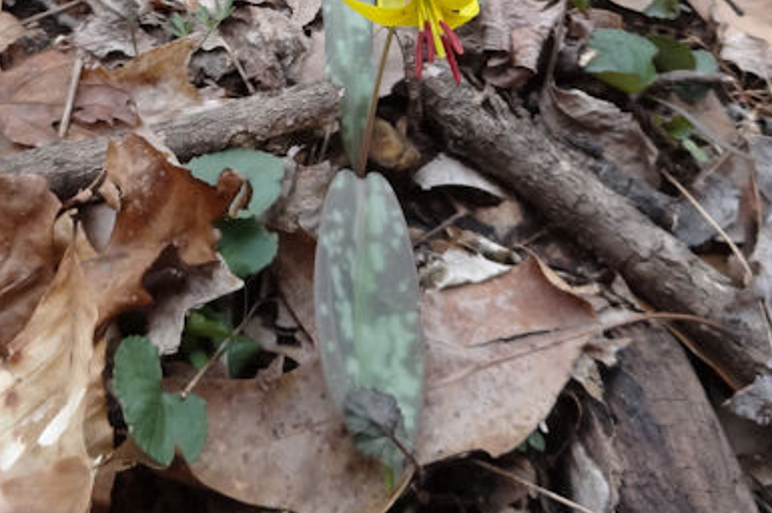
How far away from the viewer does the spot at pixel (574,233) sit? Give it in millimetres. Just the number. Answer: 393
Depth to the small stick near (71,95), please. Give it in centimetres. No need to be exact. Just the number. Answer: 39
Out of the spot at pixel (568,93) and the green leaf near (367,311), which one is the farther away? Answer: spot at pixel (568,93)
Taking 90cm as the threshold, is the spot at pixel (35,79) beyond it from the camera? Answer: no
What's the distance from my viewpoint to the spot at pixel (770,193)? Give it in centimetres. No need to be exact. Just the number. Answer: 41
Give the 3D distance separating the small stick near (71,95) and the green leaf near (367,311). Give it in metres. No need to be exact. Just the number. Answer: 0.14
